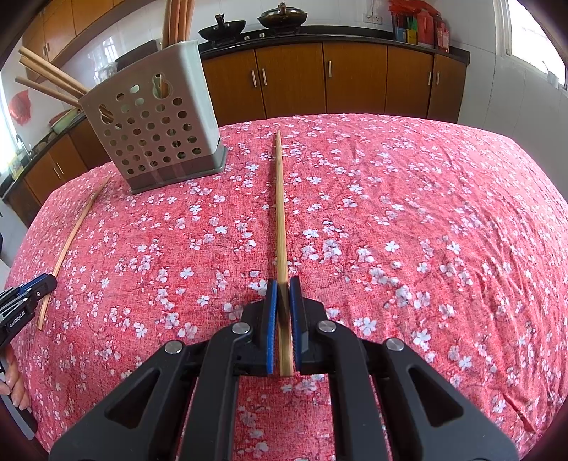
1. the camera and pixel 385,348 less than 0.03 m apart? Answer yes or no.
no
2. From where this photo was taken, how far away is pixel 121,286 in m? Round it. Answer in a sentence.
Pixel 121,286 sits 0.14 m from the camera.
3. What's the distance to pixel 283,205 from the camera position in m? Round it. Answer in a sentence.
Seen from the camera, pixel 283,205 lies at a depth of 0.17 m.
